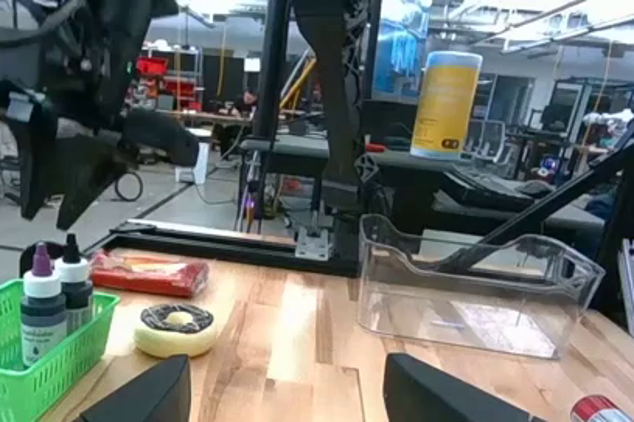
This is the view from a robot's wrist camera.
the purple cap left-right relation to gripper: Left
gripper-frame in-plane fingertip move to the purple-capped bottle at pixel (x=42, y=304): Left by 17cm, then down by 9cm
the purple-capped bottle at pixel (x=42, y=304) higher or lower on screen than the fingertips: Higher
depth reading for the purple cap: 39cm
